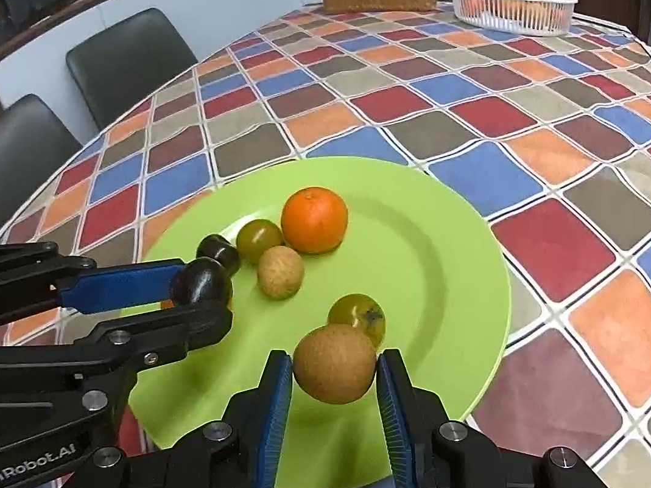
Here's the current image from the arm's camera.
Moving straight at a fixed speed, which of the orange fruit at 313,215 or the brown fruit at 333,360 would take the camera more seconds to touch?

the orange fruit

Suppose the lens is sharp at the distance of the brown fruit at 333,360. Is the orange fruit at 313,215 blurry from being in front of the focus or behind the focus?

behind the focus

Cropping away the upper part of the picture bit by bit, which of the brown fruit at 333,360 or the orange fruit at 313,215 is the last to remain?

the brown fruit

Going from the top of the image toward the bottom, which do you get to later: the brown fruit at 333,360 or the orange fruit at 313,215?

the brown fruit

